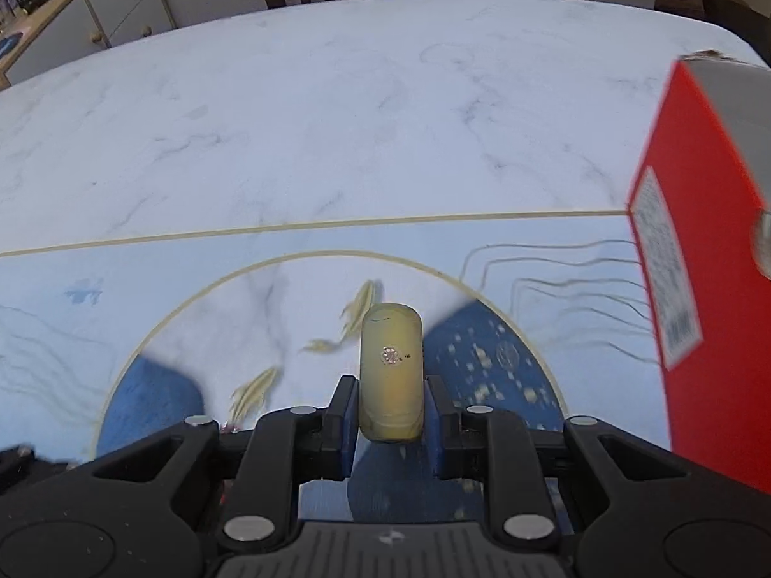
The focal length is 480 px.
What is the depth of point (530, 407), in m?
0.208
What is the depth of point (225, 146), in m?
0.328
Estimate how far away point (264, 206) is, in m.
0.292
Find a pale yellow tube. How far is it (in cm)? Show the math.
Position in the image: (392, 327)
Edge pixels: (360, 372), (423, 372)
Apparent size = 423 - 360 = 63 px
Actual size ≈ 1.9 cm
Distance from the camera = focal length · actual size / apparent size = 480 · 1.9 / 63 = 14.5 cm
